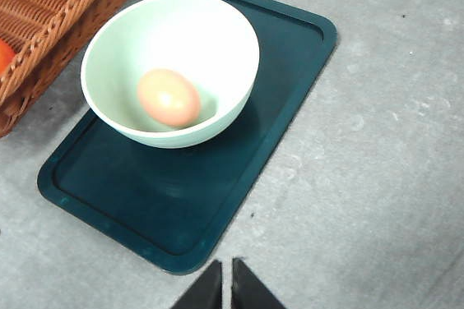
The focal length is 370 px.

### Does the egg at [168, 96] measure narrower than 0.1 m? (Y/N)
Y

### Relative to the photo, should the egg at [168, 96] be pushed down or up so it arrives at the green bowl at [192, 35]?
up

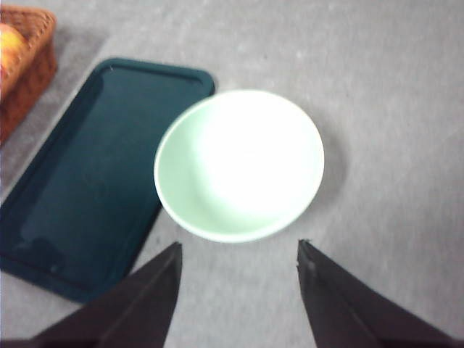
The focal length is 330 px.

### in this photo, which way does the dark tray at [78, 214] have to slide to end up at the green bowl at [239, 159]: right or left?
right

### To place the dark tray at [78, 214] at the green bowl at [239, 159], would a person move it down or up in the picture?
up

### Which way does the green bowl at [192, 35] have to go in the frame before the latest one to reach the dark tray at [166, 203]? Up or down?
down

